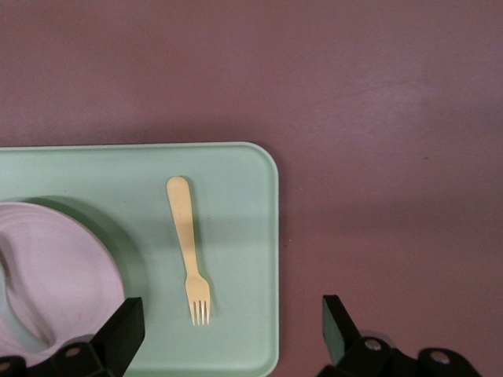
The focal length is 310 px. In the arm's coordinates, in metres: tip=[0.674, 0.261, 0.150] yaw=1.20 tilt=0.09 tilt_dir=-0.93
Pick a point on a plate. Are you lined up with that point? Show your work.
Plate: pixel (65, 290)
Going straight down, the gripper lands at: (248, 220)
Gap right in the picture: about -0.199 m
Gap up in the picture: about -0.077 m
Picture right, in the arm's axes = (cos(yaw), sin(yaw)) = (cos(1.20), sin(1.20)) = (0.362, 0.932)
Picture up, in the arm's axes = (-sin(yaw), cos(yaw)) = (-0.932, 0.362)
Move = gap right * picture right + gap up * picture up = -0.199 * (0.362, 0.932) + (-0.077) * (-0.932, 0.362) = (0.000, -0.213) m
New position = tip + move = (0.674, 0.261) + (0.000, -0.213) = (0.674, 0.048) m
Length of the move = sqrt(0.000^2 + (-0.213)^2) = 0.213 m
Lined up (within 0.02 m)? 0.213 >= 0.02, so no
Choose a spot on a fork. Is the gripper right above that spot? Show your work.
Fork: pixel (177, 186)
Going straight down, the gripper lands at: (248, 220)
Gap right in the picture: about -0.069 m
Gap up in the picture: about 0.037 m
Picture right, in the arm's axes = (cos(yaw), sin(yaw)) = (cos(1.20), sin(1.20)) = (0.362, 0.932)
Picture up, in the arm's axes = (-sin(yaw), cos(yaw)) = (-0.932, 0.362)
Move = gap right * picture right + gap up * picture up = -0.069 * (0.362, 0.932) + 0.037 * (-0.932, 0.362) = (-0.059, -0.051) m
New position = tip + move = (0.674, 0.261) + (-0.059, -0.051) = (0.615, 0.210) m
Length of the move = sqrt((-0.059)^2 + (-0.051)^2) = 0.078 m
Lined up (within 0.02 m)? 0.078 >= 0.02, so no
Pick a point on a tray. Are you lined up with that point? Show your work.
Tray: pixel (108, 186)
Going straight down, the gripper lands at: (248, 220)
Gap right in the picture: about -0.139 m
Gap up in the picture: about 0.036 m
Picture right, in the arm's axes = (cos(yaw), sin(yaw)) = (cos(1.20), sin(1.20)) = (0.362, 0.932)
Picture up, in the arm's axes = (-sin(yaw), cos(yaw)) = (-0.932, 0.362)
Move = gap right * picture right + gap up * picture up = -0.139 * (0.362, 0.932) + 0.036 * (-0.932, 0.362) = (-0.084, -0.117) m
New position = tip + move = (0.674, 0.261) + (-0.084, -0.117) = (0.590, 0.144) m
Length of the move = sqrt((-0.084)^2 + (-0.117)^2) = 0.144 m
Lined up (within 0.02 m)? 0.144 >= 0.02, so no
